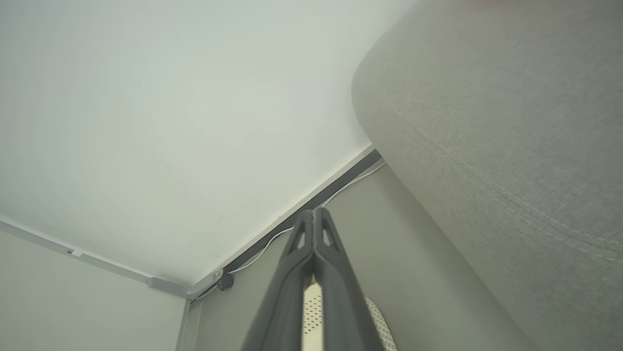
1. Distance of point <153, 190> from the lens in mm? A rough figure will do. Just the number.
728
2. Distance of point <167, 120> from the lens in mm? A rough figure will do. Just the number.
613
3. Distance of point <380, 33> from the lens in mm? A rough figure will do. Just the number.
585
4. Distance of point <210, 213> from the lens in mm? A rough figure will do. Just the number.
824
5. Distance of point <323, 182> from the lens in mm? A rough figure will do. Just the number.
837
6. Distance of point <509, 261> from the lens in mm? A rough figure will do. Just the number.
178
